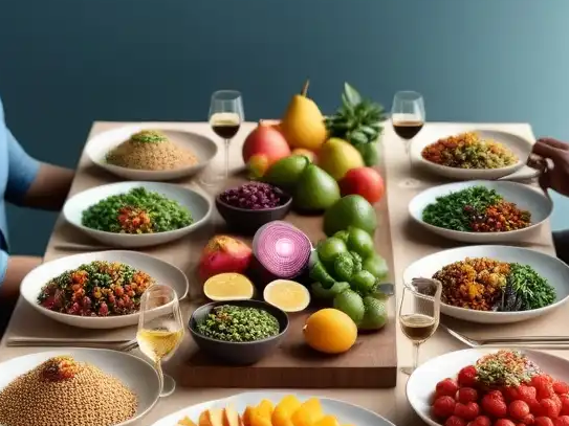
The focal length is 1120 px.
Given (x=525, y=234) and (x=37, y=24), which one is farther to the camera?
(x=37, y=24)

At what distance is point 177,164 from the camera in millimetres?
3113

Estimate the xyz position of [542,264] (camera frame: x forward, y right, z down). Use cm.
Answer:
(257, 59, 12)

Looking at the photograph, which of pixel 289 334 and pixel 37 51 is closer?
pixel 289 334

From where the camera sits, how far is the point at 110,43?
13.8 feet

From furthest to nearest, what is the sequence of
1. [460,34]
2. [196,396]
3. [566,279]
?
[460,34]
[566,279]
[196,396]

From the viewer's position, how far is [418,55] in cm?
418

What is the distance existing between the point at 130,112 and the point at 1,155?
3.58ft

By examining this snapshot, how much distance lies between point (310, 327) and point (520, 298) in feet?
1.59

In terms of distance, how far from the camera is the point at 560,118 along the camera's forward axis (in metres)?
4.28

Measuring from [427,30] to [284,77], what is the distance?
55 cm

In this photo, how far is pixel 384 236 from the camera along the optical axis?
2.75 metres

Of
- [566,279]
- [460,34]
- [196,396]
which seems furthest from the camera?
[460,34]

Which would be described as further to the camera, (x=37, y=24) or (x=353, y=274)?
(x=37, y=24)

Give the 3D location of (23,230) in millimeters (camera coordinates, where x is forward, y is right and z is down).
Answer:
(4549, -1051, 73)

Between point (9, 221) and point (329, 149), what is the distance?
1.96 meters

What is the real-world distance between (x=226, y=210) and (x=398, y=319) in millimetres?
641

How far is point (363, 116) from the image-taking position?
3.18 meters

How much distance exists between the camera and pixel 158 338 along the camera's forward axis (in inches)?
81.1

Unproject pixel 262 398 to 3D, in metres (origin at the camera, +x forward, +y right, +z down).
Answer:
(2.05, -0.04, 0.34)

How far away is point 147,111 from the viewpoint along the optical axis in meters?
4.32

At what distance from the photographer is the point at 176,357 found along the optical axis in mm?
2203

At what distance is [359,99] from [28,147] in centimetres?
166
